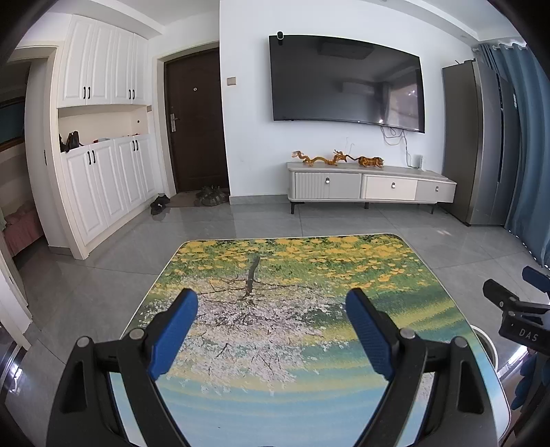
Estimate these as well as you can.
Judging by depth only, is pixel 428,187 nearer to the viewer than pixel 202,61?
Answer: Yes.
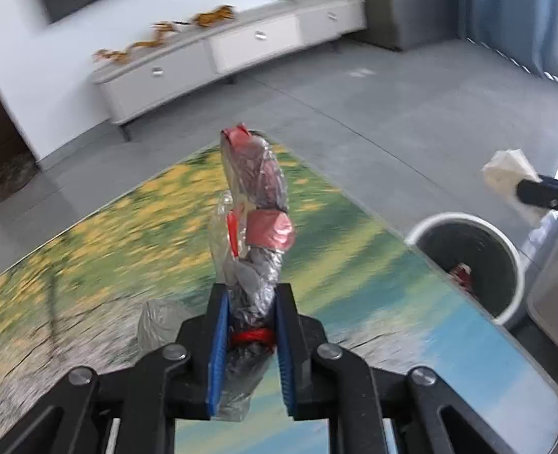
Judging by depth only, is pixel 492,122 nearer to the viewer than pixel 472,223?
Answer: No.
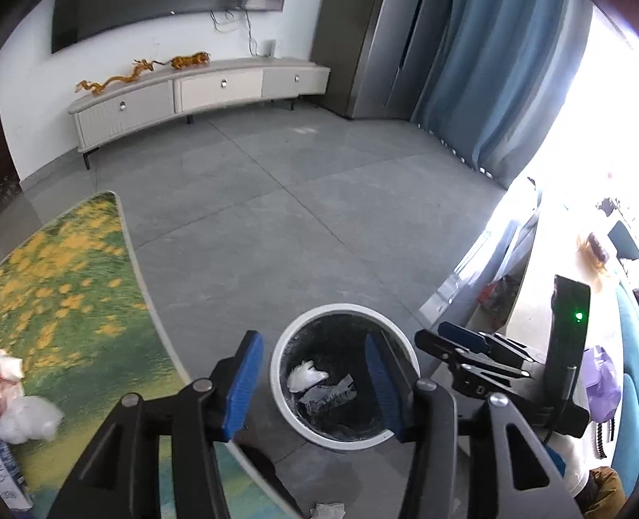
Judging by depth only, is pixel 384,180 nearer to the viewer than pixel 412,64?
Answer: Yes.
